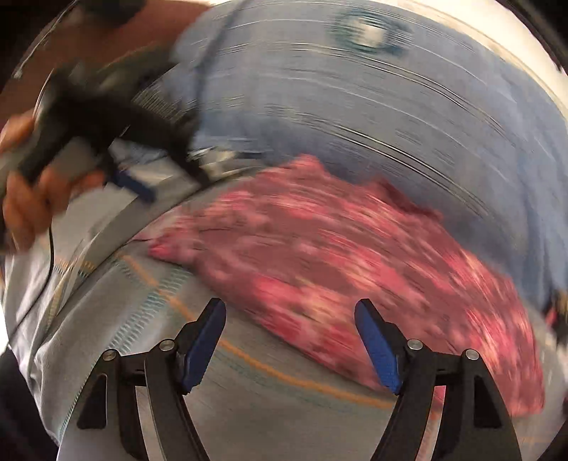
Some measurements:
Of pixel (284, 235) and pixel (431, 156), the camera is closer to pixel (284, 235).
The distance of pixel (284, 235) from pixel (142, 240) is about 14.2 centimetres.
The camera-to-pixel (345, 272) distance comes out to 18.0 centimetres.
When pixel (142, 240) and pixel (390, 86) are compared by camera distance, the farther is pixel (390, 86).
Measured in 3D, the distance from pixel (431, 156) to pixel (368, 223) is 16.3 centimetres.
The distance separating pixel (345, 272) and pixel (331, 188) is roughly 16.9 centimetres.
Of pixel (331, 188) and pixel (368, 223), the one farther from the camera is pixel (331, 188).
